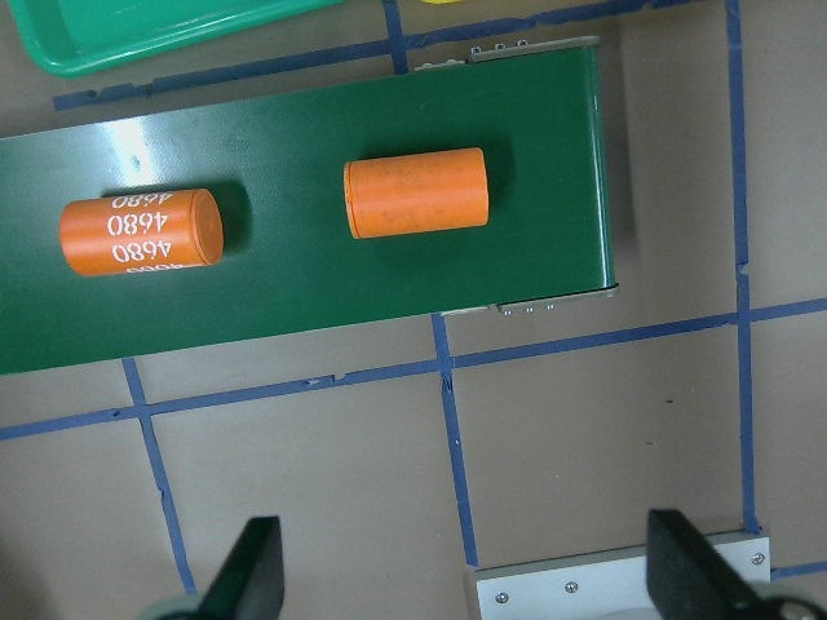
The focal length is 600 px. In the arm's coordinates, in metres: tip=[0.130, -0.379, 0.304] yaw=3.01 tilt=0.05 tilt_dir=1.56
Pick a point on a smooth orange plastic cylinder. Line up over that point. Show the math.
Smooth orange plastic cylinder: pixel (427, 193)
Spot straight below the gripper: (429, 319)
Gap right in the picture: about -0.002 m
Gap up in the picture: about 0.093 m
Picture right, in the arm's axes = (cos(yaw), sin(yaw)) = (cos(3.01), sin(3.01)) = (-0.991, 0.131)
Picture up, in the arm's axes = (-sin(yaw), cos(yaw)) = (-0.131, -0.991)
Move = gap right * picture right + gap up * picture up = -0.002 * (-0.991, 0.131) + 0.093 * (-0.131, -0.991) = (-0.010, -0.092) m
Goal = tip + move = (0.130, -0.379) + (-0.010, -0.092) = (0.120, -0.471) m
Distance to move = sqrt((-0.010)^2 + (-0.092)^2) = 0.093 m
Lined up before the move (within 0.02 m)? 0.093 >= 0.02, so no
